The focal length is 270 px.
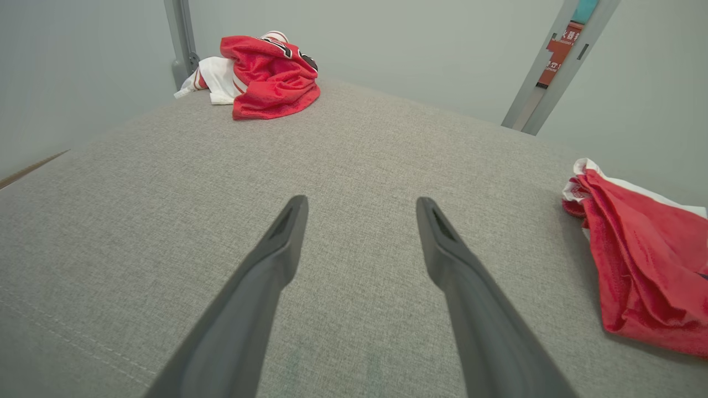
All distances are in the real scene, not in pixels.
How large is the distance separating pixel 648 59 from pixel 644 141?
0.211 m

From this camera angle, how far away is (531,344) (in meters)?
0.057

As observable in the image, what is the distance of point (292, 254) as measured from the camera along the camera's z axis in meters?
0.082

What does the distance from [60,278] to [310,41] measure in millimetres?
743

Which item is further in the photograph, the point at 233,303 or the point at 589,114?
the point at 589,114

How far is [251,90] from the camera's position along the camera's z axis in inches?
12.22

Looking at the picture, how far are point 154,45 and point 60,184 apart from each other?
62.4 centimetres

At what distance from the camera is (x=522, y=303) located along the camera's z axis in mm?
195

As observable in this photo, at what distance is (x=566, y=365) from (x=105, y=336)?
0.296 meters

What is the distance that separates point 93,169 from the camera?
0.238m

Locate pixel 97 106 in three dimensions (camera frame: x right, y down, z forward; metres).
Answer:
(-0.579, -0.188, 0.580)

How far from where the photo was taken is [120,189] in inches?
8.75

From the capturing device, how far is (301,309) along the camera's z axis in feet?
0.581

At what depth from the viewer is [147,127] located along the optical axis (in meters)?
0.297

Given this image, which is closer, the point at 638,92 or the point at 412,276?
the point at 412,276

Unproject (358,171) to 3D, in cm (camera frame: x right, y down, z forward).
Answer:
(0.5, -1.9, 27.5)

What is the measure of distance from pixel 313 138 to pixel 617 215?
0.938 feet

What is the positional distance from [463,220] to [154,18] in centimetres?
84.9

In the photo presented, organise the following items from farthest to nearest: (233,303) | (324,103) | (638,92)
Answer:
1. (638,92)
2. (324,103)
3. (233,303)

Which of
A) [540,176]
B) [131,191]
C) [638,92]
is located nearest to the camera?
[131,191]

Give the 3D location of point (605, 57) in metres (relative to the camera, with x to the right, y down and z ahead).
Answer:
(0.570, -0.301, 0.581)

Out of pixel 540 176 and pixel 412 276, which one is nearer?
pixel 412 276

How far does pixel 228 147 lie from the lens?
10.94 inches
